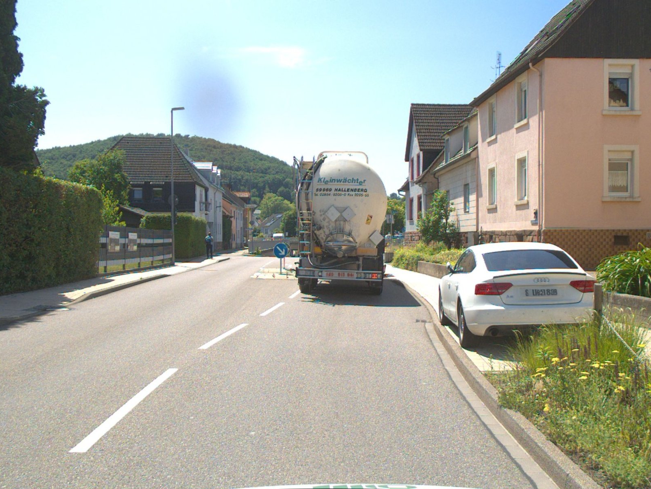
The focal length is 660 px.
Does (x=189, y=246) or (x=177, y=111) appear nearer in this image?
(x=177, y=111)

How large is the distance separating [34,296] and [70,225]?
12.5 feet

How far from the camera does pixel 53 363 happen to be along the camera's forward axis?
26.0 ft

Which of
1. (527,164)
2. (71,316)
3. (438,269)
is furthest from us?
(438,269)

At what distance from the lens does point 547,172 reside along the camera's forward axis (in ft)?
74.5

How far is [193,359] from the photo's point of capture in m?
8.36

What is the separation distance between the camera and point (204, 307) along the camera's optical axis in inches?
585

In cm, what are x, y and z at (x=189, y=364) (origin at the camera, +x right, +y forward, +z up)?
(-165, 799, -139)

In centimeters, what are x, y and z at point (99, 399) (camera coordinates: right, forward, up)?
(-213, 620, -139)

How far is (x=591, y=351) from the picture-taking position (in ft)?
19.1

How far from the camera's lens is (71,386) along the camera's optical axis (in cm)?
671

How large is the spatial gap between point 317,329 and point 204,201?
59053 mm

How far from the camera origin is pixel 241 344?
970 cm

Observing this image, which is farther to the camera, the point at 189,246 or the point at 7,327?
the point at 189,246

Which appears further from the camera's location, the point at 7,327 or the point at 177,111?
the point at 177,111

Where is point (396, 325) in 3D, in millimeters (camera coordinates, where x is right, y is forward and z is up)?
(1348, 12542, -1469)

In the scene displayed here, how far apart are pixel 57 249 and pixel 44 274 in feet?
2.73

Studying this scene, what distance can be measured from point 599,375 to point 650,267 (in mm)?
7337

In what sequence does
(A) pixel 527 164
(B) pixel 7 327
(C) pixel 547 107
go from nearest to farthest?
(B) pixel 7 327
(C) pixel 547 107
(A) pixel 527 164

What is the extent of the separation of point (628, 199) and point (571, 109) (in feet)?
11.8

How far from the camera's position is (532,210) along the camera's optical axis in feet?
78.6

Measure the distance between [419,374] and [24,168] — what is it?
540 inches

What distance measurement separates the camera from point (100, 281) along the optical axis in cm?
2089
